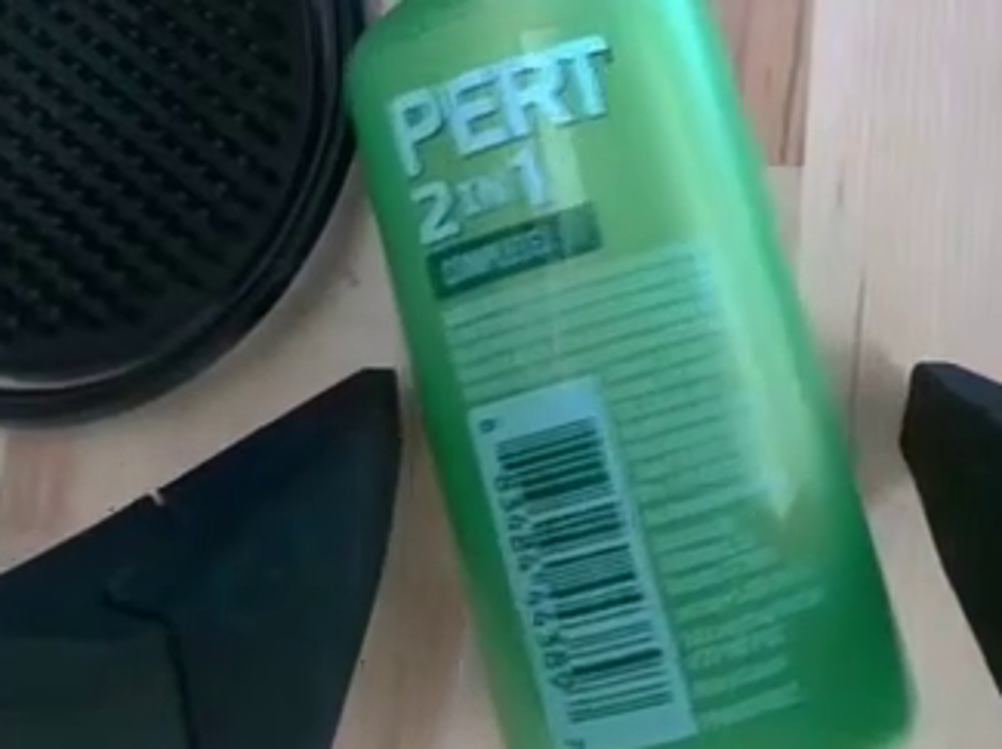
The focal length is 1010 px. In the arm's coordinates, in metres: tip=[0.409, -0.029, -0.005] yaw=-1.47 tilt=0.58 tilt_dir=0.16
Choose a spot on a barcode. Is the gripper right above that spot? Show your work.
Barcode: at (581, 577)
Going straight down, the gripper lands at: (676, 398)
Error right in the image ≈ -0.009 m
Error up in the image ≈ -0.016 m
Image right, in the arm's axes = (cos(yaw), sin(yaw)) = (cos(-1.47), sin(-1.47)) = (0.101, -0.995)
Image up, in the arm's axes = (-sin(yaw), cos(yaw)) = (0.995, 0.101)
Move = error right × image right + error up × image up = -0.009 × (0.101, -0.995) + (-0.016) × (0.995, 0.101) = (-0.017, 0.007) m
New position = tip + move = (0.409, -0.029) + (-0.017, 0.007) = (0.392, -0.022) m
Distance to move = √((-0.017)² + 0.007²) = 0.018 m
Lined up (within 0.02 m)? 0.018 < 0.02, so yes
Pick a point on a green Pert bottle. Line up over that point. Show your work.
Green Pert bottle: at (676, 593)
Going straight down, the gripper lands at: (676, 398)
Error right in the image ≈ -0.001 m
Error up in the image ≈ -0.018 m
Image right, in the arm's axes = (cos(yaw), sin(yaw)) = (cos(-1.47), sin(-1.47)) = (0.101, -0.995)
Image up, in the arm's axes = (-sin(yaw), cos(yaw)) = (0.995, 0.101)
Move = error right × image right + error up × image up = -0.001 × (0.101, -0.995) + (-0.018) × (0.995, 0.101) = (-0.018, -0.001) m
New position = tip + move = (0.409, -0.029) + (-0.018, -0.001) = (0.391, -0.030) m
Distance to move = √((-0.018)² + (-0.001)²) = 0.018 m
Already lined up (within 0.02 m)? 0.018 < 0.02, so yes
